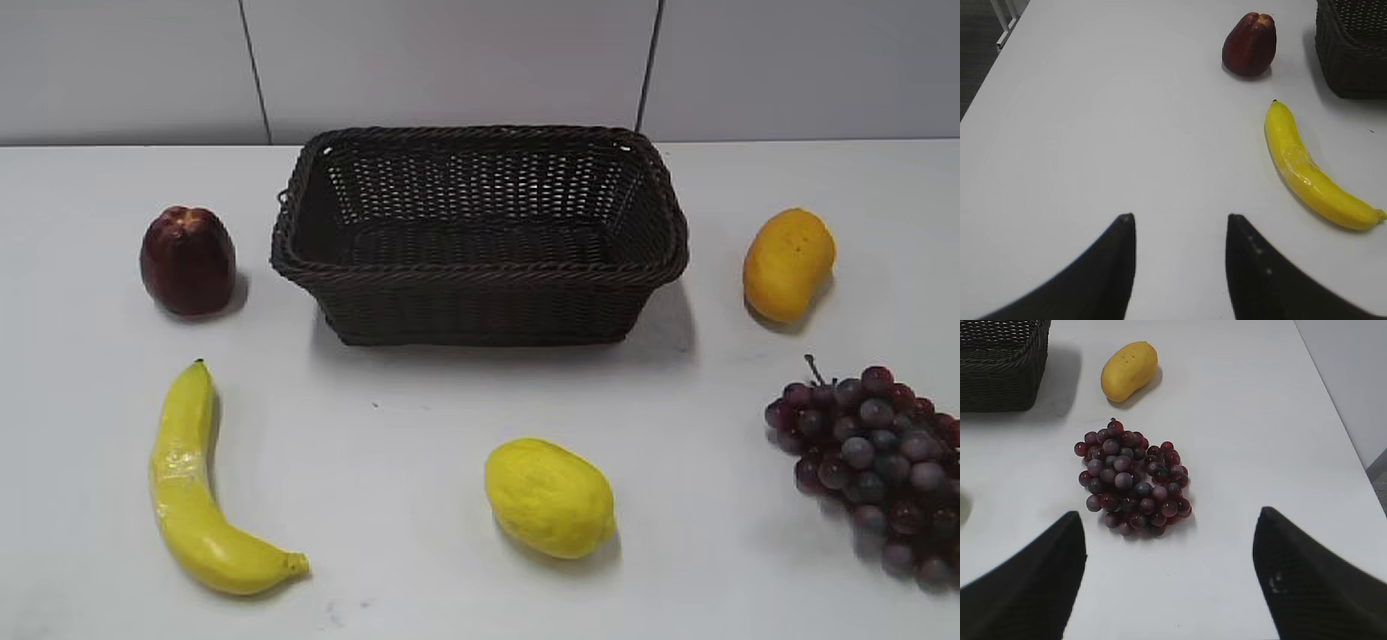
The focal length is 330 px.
whether the point at (1213, 468) is farther from the viewer than the point at (1129, 612)
(yes/no) Answer: Yes.
Find the depth of the mango near (1129, 370). Answer in millimetres. Answer: 451
Straight-line distance, the point at (1316, 441) to the point at (1228, 373) in millimetres? Answer: 175
Can you tell how far the point at (1277, 621) is from the camera in millimetres? Answer: 105
Taking depth into account, what's the distance between the point at (1213, 468) and the point at (1107, 557) in millimetres? Answer: 170
how far is it the mango near (1129, 370) to the point at (1277, 621)
Answer in millimetres. Answer: 403
Between the point at (1129, 612) and the point at (1231, 531), how far is it in millimetres? Answer: 138
Which one is farther, camera-wise: the point at (1316, 441) or the point at (1231, 531)? Answer: point at (1316, 441)
